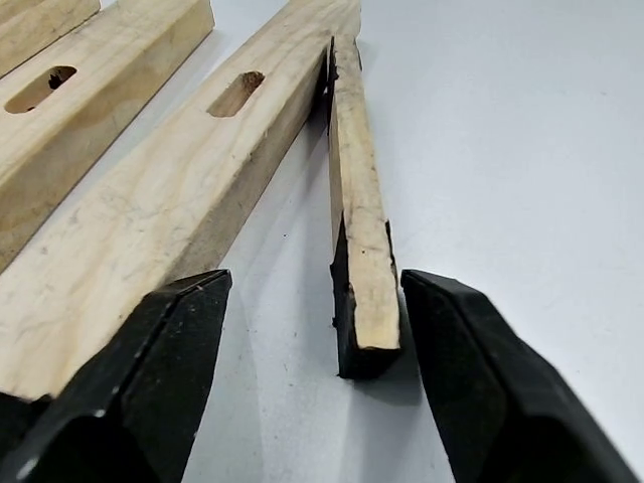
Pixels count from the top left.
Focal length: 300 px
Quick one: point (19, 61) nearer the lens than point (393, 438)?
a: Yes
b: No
b
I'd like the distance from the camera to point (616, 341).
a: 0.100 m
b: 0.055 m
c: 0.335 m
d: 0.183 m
a
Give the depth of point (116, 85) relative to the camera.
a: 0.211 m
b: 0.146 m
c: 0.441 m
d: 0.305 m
b
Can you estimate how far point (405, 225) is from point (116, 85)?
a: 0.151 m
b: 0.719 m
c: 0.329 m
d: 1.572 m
a
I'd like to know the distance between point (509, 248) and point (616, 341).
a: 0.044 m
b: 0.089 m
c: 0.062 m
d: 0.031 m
a
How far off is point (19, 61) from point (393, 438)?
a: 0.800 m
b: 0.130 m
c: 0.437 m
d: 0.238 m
d
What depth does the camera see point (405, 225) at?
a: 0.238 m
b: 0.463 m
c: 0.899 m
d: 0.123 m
d
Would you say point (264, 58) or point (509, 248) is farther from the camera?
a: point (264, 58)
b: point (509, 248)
a
